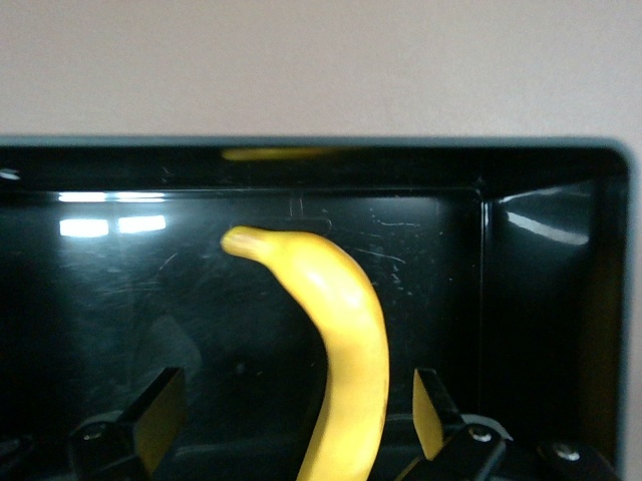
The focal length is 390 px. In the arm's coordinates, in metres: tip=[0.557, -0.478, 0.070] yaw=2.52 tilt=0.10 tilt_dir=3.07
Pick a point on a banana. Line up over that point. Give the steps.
Banana: at (315, 271)
Going straight down, the gripper lands at: (297, 343)
Error right in the image: about 0.010 m
Error up in the image: about 0.048 m
Image right, in the arm's axes = (cos(yaw), sin(yaw)) = (cos(2.52), sin(2.52)) = (-0.813, 0.582)
Image up, in the arm's axes = (-sin(yaw), cos(yaw)) = (-0.582, -0.813)
Move = error right * image right + error up * image up = 0.010 * (-0.813, 0.582) + 0.048 * (-0.582, -0.813) = (-0.036, -0.033) m
Target = tip + move = (0.557, -0.478) + (-0.036, -0.033) = (0.521, -0.511) m
Distance to move = sqrt((-0.036)^2 + (-0.033)^2) = 0.049 m
Lined up before moving (within 0.02 m)? 0.049 >= 0.02, so no
